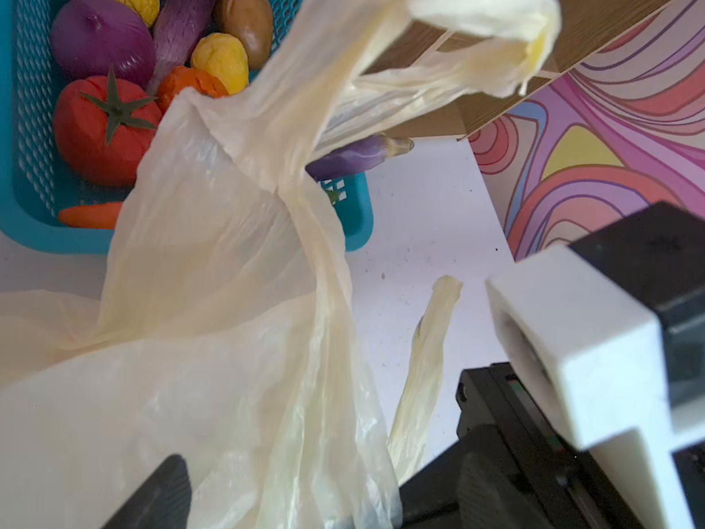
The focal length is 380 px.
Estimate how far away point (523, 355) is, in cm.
8.9
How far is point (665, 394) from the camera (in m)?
0.074
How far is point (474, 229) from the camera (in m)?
0.625
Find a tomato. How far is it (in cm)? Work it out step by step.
Position in the image: (105, 112)
Endpoints: (81, 176), (122, 79)
Apparent span = sqrt((122 - 81)**2 + (176 - 79)**2) = 105 px
True span ~ 7.5 cm
Depth = focal length * true span / apparent span = 380 * 7.5 / 105 = 27.1 cm
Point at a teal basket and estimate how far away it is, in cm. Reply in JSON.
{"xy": [29, 186], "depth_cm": 22.6}
